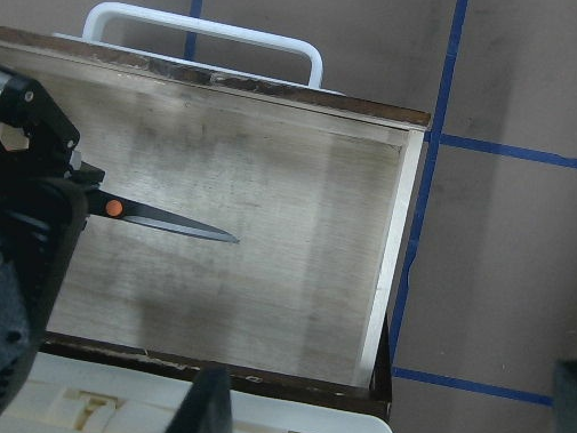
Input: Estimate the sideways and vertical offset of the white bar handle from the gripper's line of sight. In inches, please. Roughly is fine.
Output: left: 7 inches, up: 6 inches
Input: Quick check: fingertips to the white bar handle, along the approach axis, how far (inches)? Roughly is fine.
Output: 8 inches
